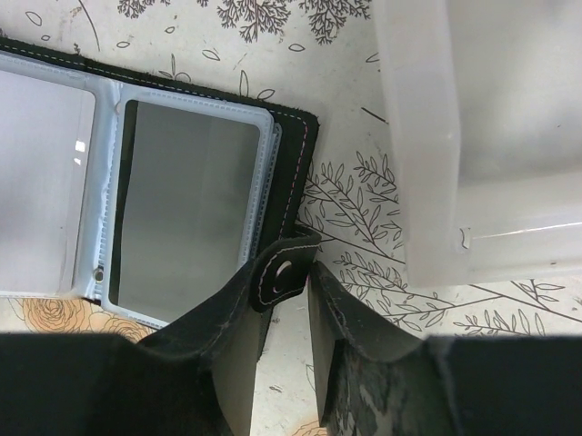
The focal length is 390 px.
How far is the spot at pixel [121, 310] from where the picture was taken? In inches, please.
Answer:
Looking through the camera, the spot at pixel [121, 310] is about 6.5 inches away.
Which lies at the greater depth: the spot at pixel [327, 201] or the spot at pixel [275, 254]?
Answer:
Out of the spot at pixel [327, 201] and the spot at pixel [275, 254], the one further from the camera is the spot at pixel [327, 201].
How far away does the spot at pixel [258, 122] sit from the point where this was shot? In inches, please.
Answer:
From the lens, the spot at pixel [258, 122] is about 5.3 inches away.
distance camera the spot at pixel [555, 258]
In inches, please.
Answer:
The depth at the spot at pixel [555, 258] is 4.0 inches.
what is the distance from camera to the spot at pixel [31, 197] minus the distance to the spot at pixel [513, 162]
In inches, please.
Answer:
Measured from the camera, the spot at pixel [31, 197] sits behind the spot at pixel [513, 162] by 0.9 inches.
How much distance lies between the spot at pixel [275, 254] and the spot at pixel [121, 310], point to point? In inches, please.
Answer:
The spot at pixel [275, 254] and the spot at pixel [121, 310] sit about 3.3 inches from each other.
